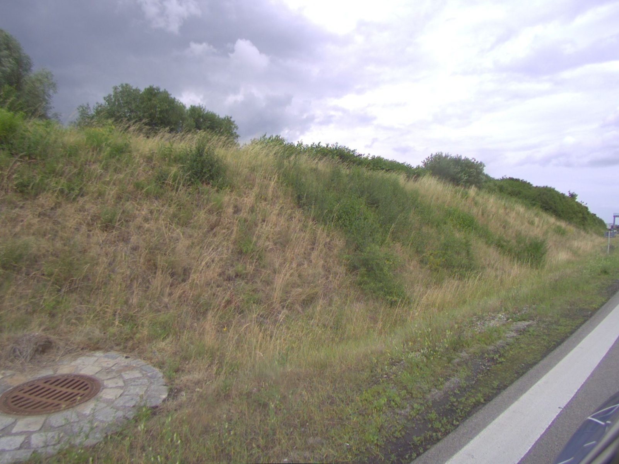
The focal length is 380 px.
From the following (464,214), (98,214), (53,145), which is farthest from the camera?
(464,214)

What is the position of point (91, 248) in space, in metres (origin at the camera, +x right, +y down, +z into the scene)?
(-3.52, 0.26, 6.04)

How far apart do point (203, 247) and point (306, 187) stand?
505 centimetres

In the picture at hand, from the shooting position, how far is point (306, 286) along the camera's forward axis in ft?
26.3

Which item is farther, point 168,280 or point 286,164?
point 286,164

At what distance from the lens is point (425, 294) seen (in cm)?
924

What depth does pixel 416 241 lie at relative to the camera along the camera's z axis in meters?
12.5

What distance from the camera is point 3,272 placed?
16.2 feet

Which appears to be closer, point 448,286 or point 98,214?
point 98,214

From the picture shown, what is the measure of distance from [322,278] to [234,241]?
81.9 inches

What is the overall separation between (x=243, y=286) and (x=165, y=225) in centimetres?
205

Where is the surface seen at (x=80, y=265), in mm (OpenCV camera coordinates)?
(-3427, 488, 5588)

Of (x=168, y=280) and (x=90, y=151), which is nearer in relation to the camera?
(x=168, y=280)

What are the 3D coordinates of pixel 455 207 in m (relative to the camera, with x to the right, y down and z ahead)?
(7.23, -1.16, 19.38)

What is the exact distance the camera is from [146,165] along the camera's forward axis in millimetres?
8989

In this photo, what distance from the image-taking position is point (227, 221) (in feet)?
28.2

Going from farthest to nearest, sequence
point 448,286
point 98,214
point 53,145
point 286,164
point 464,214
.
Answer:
point 464,214, point 286,164, point 448,286, point 53,145, point 98,214

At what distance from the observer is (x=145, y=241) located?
678 centimetres

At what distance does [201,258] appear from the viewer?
7.16m

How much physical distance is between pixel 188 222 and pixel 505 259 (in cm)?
1330

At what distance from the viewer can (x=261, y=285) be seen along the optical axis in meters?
7.40

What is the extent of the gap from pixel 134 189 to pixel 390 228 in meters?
7.77

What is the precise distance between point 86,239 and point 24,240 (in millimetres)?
917
